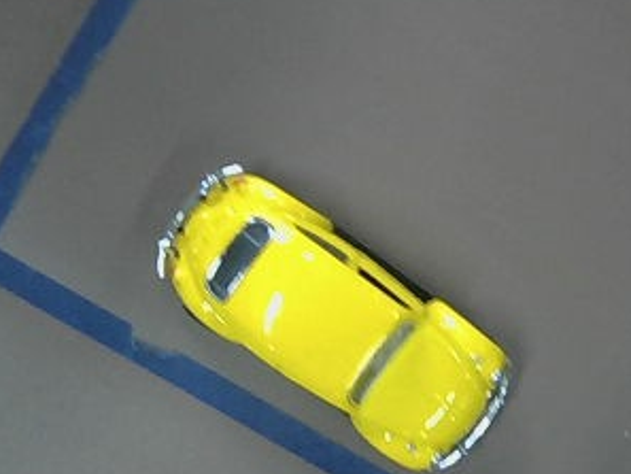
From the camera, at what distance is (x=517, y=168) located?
1.026ft

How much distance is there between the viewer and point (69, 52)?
321 millimetres

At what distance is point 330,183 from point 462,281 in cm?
5.3

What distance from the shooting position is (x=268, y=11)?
1.037 ft

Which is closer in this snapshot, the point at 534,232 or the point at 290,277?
the point at 290,277

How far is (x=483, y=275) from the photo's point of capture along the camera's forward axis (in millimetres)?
316

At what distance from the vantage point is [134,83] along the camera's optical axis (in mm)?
320

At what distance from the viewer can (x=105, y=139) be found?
322 millimetres

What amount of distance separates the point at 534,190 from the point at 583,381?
65 mm

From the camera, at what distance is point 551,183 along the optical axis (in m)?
0.312

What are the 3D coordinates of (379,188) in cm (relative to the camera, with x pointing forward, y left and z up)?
(31.7, -2.1, 1.6)

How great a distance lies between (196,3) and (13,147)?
2.84 inches

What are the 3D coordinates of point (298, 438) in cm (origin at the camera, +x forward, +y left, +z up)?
(32.3, 0.5, -6.6)

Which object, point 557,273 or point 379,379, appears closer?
point 379,379

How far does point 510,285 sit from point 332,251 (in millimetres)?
65

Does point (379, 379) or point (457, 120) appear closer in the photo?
point (379, 379)

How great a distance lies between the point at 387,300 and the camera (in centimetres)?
28.8

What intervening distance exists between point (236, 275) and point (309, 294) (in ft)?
0.071

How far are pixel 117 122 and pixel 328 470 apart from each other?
0.130 meters

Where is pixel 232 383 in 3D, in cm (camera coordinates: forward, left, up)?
(32.4, 2.6, -4.7)

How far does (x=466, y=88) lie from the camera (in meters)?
0.313
